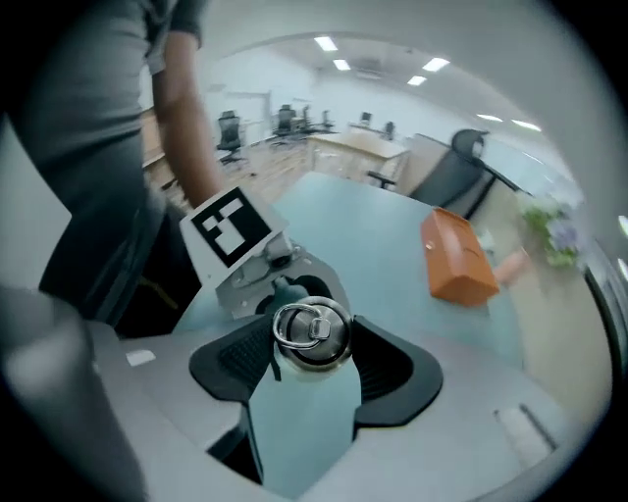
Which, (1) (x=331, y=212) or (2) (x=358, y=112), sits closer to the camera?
(1) (x=331, y=212)

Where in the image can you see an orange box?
[460,260]

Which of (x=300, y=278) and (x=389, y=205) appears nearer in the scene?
(x=300, y=278)

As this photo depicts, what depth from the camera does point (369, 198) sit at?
497mm

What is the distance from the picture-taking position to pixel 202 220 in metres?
0.11

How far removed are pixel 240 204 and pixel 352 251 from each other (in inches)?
10.15

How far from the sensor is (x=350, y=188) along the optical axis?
533 millimetres

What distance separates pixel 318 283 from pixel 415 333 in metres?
0.21

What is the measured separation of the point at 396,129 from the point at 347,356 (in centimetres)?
623.1

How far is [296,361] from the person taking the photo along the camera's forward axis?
0.08 metres

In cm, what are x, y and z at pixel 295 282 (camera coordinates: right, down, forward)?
(-2.3, 4.4, 16.7)

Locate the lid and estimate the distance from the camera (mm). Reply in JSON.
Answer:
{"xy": [312, 334], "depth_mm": 83}

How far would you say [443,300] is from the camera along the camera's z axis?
0.824 ft

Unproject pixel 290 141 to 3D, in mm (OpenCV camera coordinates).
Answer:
(-778, -3241, 4027)

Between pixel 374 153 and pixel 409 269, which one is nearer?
pixel 409 269

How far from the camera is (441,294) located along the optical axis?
24.7 centimetres

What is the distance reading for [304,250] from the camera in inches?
6.61

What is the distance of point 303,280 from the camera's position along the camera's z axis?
171 millimetres

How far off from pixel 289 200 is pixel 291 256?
0.33 m
